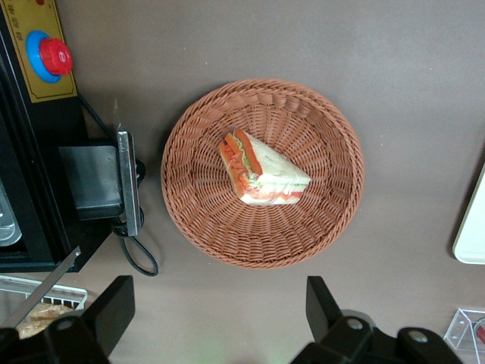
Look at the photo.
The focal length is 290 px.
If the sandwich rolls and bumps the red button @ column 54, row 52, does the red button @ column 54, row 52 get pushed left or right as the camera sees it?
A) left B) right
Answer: A
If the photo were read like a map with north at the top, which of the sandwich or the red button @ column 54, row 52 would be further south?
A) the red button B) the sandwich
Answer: B
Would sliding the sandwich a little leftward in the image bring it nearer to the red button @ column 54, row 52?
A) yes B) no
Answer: A
